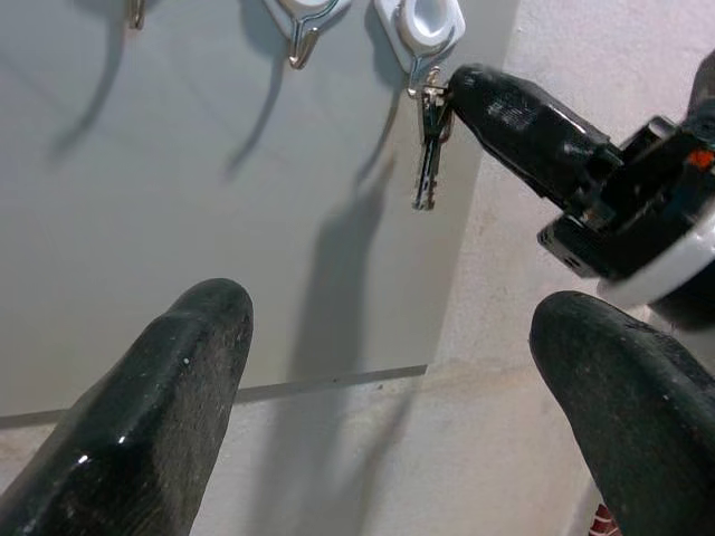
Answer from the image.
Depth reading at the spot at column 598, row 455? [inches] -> 3.1 in
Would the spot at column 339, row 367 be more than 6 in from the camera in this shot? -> Yep
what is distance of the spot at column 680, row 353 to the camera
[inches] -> 2.8 in
